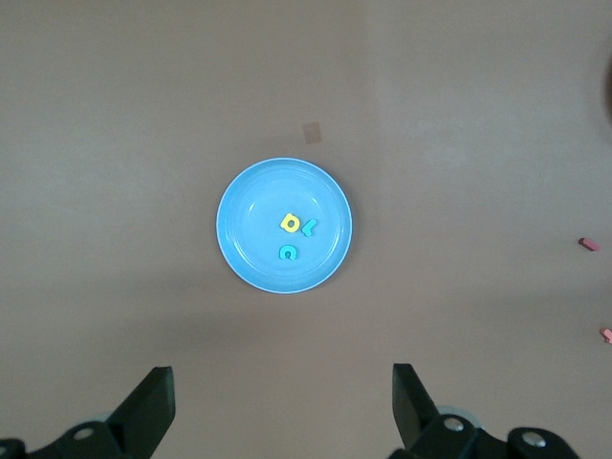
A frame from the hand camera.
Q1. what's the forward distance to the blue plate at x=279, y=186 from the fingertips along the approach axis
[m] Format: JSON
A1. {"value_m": 0.398}

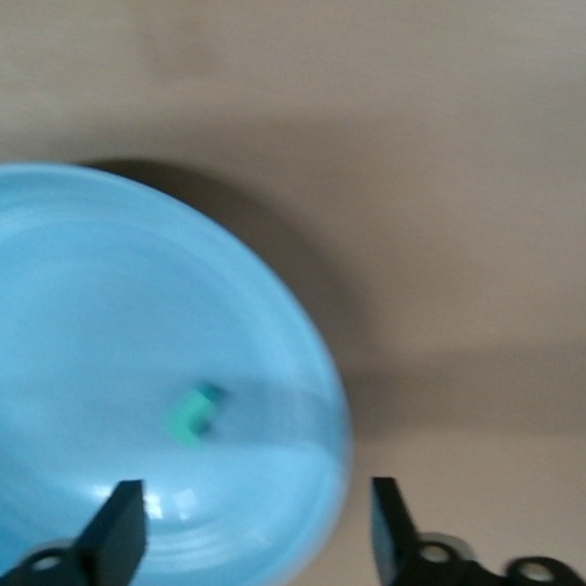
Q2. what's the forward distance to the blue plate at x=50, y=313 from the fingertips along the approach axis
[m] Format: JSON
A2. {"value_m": 0.046}

